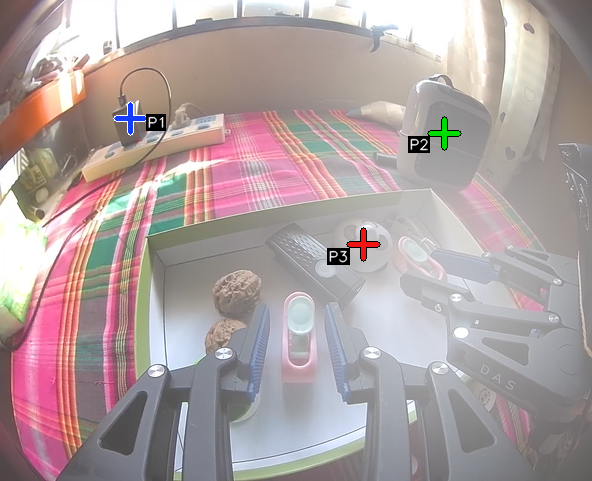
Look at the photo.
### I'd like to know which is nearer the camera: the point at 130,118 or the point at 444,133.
The point at 444,133.

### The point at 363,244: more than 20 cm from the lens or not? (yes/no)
No.

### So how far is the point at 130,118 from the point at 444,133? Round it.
41 cm.

